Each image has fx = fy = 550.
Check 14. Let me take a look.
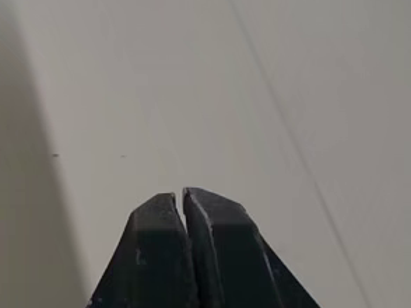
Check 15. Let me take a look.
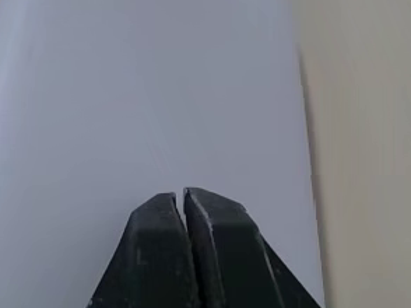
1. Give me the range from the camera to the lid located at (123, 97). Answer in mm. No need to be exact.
108
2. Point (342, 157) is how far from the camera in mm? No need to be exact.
161
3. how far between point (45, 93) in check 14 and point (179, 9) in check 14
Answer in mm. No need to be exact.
83
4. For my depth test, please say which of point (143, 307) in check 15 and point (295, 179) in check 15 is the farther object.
point (295, 179) in check 15
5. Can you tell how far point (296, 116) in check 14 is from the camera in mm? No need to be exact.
243
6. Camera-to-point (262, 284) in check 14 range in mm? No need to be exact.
69
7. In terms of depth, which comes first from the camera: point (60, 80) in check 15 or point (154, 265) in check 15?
point (154, 265) in check 15
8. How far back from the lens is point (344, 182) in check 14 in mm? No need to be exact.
230
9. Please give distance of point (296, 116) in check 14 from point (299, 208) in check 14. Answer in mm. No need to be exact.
44
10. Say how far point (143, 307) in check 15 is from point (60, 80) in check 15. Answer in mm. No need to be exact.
54
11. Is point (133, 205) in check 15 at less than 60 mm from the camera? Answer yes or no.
no
